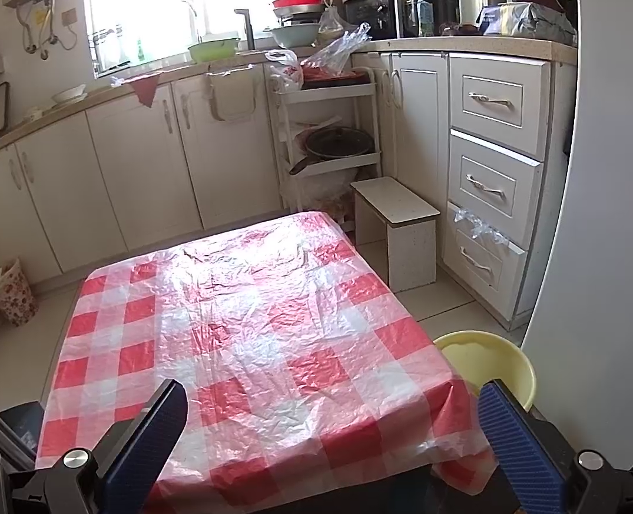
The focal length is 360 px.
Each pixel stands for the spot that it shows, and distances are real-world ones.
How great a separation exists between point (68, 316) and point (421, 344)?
1.471 meters

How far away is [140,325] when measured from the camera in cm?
49.0

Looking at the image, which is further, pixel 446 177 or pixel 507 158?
pixel 446 177

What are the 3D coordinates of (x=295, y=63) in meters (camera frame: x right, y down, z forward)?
(-0.082, -0.724, 1.216)

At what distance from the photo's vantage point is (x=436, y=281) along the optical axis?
1.191m

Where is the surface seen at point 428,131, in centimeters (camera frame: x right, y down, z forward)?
(33.8, -39.0, 103.2)

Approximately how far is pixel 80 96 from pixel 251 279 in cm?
153.2

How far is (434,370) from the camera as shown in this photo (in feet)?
1.165

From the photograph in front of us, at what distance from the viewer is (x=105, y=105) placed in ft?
3.832

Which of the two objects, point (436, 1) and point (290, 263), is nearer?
point (290, 263)

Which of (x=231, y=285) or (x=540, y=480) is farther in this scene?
(x=231, y=285)

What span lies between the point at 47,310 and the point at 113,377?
1.318 m

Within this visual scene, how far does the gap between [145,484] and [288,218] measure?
2.183ft

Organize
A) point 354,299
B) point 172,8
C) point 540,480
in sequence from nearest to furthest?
point 540,480
point 354,299
point 172,8

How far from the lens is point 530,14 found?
0.537m

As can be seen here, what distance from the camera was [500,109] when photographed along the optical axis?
0.709 meters

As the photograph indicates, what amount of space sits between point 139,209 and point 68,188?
348 mm

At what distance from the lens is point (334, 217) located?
1430 mm

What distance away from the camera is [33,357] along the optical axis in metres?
1.057

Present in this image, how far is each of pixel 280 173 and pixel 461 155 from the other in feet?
2.691

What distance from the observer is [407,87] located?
1063 millimetres

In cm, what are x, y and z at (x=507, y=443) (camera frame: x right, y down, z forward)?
(5.5, 5.3, 8.3)

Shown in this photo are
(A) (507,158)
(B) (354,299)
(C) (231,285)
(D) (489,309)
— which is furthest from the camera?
(D) (489,309)
